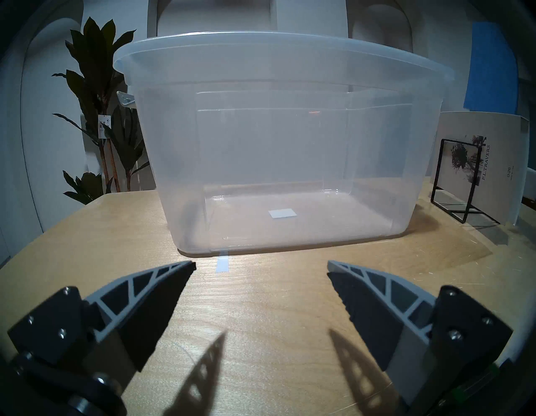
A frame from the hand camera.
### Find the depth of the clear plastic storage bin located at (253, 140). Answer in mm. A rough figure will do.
200mm

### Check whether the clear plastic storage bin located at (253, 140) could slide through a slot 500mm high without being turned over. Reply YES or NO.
YES

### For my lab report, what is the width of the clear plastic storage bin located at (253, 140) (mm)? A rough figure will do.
227mm

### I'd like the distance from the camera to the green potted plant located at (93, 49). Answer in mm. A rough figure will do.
717mm

